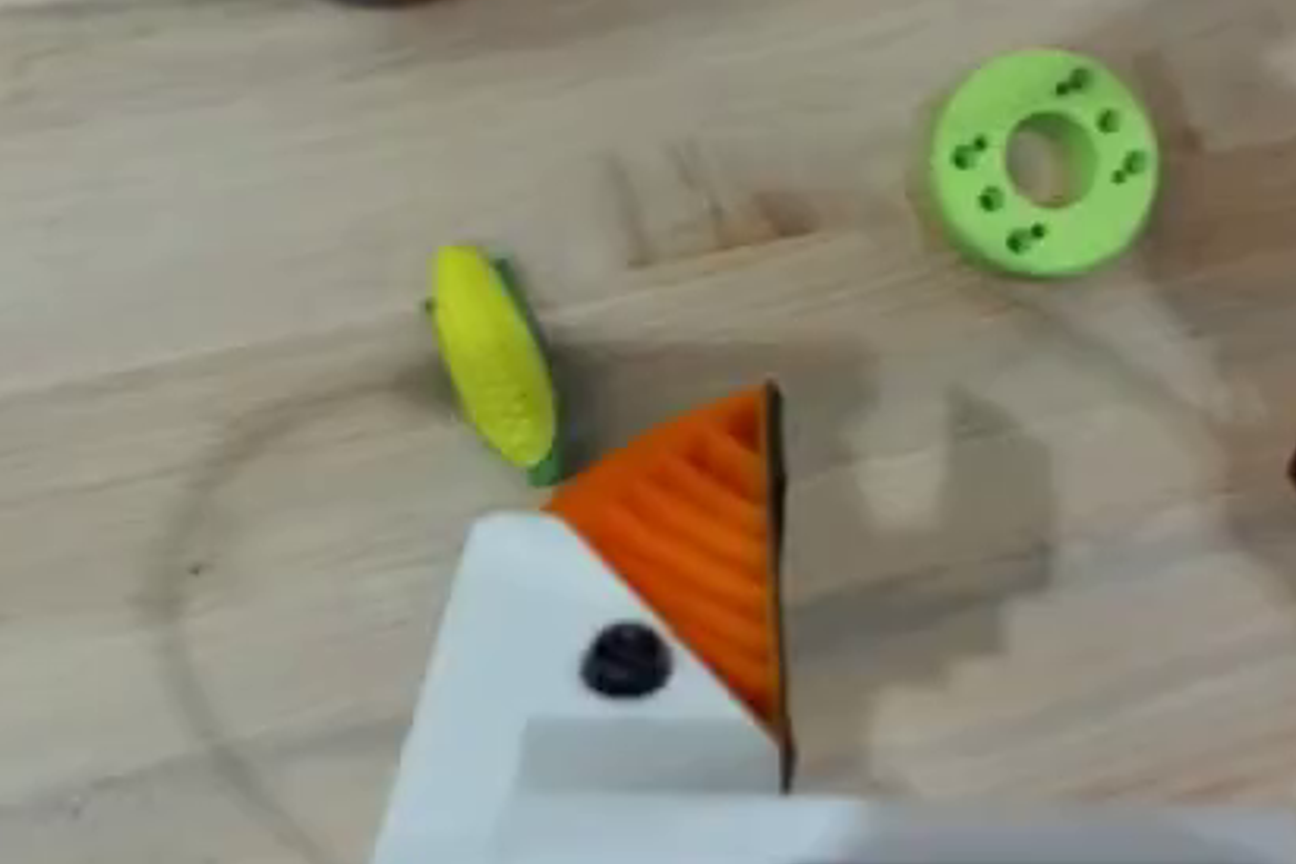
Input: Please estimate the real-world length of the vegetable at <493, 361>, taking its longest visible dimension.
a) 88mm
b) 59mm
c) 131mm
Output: a)
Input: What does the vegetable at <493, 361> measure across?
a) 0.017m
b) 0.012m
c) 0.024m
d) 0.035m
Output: d)
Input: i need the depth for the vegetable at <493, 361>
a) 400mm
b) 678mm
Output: a)
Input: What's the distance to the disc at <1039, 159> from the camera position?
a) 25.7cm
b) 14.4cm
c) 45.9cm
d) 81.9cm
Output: c)
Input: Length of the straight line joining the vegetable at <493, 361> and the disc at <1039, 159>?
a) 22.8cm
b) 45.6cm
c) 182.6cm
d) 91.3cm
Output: a)
